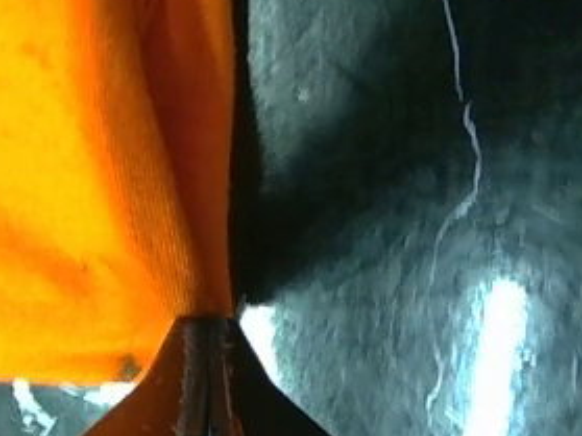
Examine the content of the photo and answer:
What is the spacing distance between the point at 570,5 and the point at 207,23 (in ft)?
0.151

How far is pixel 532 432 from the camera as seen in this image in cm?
15.1

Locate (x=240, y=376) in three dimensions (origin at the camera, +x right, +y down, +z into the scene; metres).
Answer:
(-0.007, 0.022, 0.112)

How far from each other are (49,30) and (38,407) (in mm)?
117

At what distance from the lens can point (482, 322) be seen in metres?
0.138

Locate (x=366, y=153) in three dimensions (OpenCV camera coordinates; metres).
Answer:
(0.011, -0.010, 0.124)

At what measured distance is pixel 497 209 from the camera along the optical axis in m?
0.123

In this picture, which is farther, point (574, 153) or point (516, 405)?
point (516, 405)

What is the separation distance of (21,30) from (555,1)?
70 mm

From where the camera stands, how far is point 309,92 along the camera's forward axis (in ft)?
0.394

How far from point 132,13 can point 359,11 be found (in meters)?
0.030

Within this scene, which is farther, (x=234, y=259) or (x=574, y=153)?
(x=234, y=259)

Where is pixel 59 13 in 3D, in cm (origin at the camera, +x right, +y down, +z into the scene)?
(-3.1, -2.7, 10.7)

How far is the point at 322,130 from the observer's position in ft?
0.405

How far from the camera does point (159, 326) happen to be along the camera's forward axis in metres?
0.137

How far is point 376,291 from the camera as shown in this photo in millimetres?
140

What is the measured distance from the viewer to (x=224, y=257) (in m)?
0.132

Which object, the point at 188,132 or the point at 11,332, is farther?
the point at 11,332

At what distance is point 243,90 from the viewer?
123 millimetres

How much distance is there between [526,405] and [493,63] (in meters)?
0.067
